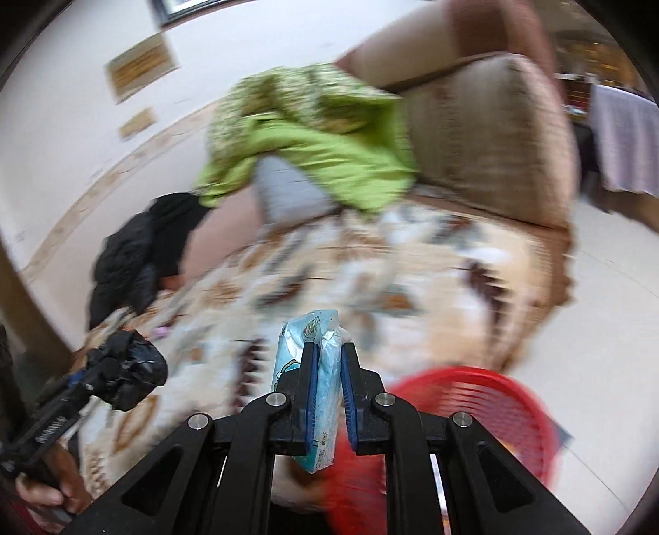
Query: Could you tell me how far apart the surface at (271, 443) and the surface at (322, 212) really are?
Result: I'd say 0.700 m.
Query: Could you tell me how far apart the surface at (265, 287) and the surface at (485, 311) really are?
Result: I'd say 0.420 m.
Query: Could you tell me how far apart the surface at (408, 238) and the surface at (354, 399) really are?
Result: I'd say 0.436 m.
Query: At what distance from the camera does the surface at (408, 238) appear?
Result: I'd estimate 0.465 m.
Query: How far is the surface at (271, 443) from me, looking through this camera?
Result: It's about 0.060 m away.
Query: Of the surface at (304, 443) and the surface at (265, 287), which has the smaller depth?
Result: The closer one is the surface at (304, 443).
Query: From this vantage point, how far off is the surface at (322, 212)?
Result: 0.713 m, roughly.
